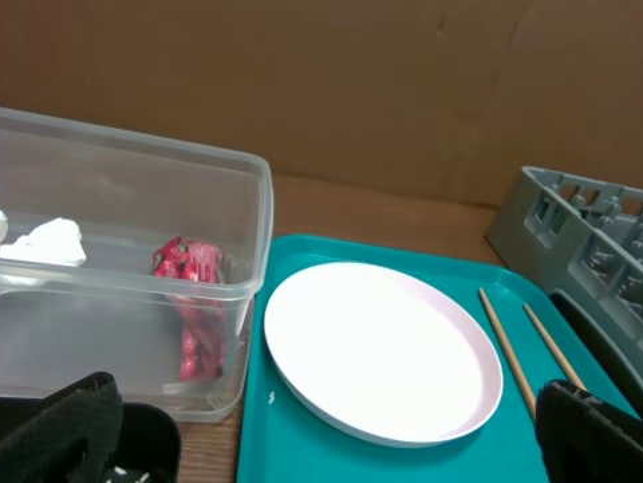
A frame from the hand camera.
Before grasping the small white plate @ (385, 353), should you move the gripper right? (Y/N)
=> Y
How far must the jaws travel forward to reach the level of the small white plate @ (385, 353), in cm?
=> 19.9
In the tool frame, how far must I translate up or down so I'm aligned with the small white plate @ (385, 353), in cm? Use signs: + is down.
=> 15.7
